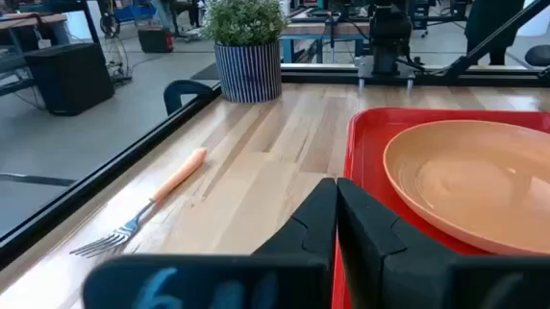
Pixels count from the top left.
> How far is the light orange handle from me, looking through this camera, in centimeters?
43.0 centimetres
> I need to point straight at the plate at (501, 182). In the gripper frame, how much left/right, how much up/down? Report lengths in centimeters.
Right 21.8 centimetres, down 12.0 centimetres
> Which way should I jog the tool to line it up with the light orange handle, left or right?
Left
